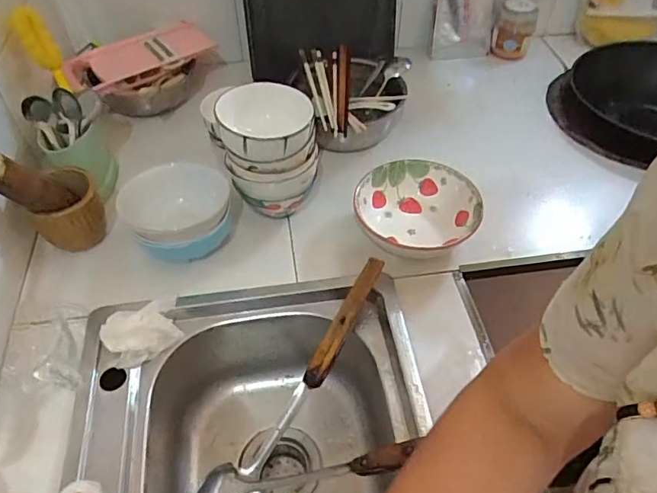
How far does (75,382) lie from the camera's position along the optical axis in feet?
1.855

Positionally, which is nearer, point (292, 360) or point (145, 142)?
point (292, 360)

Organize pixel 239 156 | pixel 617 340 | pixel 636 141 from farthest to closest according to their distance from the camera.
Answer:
1. pixel 636 141
2. pixel 239 156
3. pixel 617 340

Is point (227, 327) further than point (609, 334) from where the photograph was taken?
Yes

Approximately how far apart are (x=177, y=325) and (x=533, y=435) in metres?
0.457

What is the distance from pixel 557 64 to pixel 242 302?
79.2 centimetres

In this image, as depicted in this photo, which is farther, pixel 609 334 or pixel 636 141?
pixel 636 141

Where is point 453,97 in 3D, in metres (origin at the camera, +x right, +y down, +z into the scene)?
(0.242, -0.287, 1.010)

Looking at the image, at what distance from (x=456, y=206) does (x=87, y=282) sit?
0.540 metres

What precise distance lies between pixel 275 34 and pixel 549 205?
64.6 centimetres

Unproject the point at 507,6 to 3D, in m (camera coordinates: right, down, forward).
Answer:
(0.343, -0.460, 1.001)

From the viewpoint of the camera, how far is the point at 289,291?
2.268ft

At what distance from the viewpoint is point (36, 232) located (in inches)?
27.29

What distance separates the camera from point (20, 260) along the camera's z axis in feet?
2.270

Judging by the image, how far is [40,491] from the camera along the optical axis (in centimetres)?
54.0

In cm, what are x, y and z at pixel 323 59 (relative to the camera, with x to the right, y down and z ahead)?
(-0.9, -32.6, 90.8)

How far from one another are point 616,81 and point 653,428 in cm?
84.4

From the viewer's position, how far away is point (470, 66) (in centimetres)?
105.6

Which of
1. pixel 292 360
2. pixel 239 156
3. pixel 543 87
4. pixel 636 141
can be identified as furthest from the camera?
pixel 543 87

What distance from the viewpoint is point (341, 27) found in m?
1.083

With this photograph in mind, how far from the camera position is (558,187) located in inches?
41.18

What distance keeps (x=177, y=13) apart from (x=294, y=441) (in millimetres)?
819

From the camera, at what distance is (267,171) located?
68.3cm
